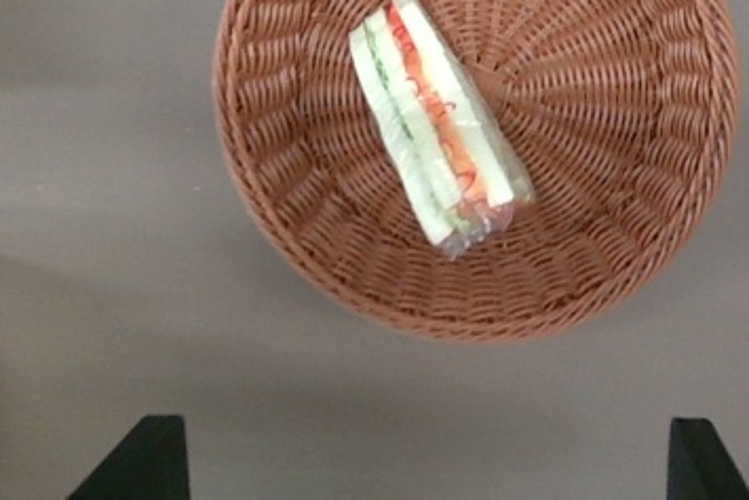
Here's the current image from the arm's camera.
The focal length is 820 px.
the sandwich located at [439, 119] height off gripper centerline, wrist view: Up by 3 centimetres.
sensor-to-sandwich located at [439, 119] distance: 42 centimetres.
